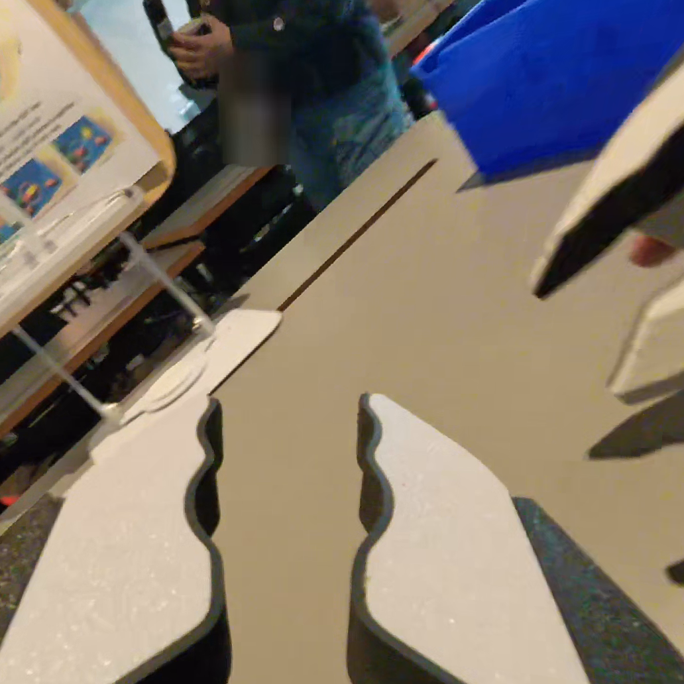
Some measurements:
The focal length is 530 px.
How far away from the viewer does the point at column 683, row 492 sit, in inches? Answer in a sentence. The depth of the point at column 683, row 492 is 7.1in.
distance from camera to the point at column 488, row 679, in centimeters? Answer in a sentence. The point at column 488, row 679 has a depth from the camera of 6.0cm.
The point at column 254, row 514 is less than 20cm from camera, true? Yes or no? No
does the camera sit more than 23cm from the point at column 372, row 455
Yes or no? No
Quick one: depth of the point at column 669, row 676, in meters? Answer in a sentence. The camera sees the point at column 669, row 676 at a depth of 0.063m.
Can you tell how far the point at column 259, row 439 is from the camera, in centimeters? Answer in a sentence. The point at column 259, row 439 lies at roughly 36.3cm from the camera.
